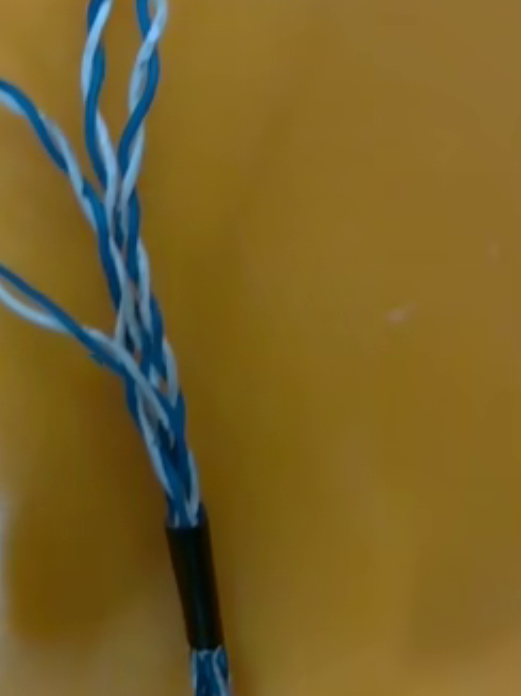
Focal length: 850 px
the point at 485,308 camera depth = 102 mm
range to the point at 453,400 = 106 mm
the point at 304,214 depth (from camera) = 97 mm
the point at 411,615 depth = 117 mm
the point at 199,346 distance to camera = 102 mm
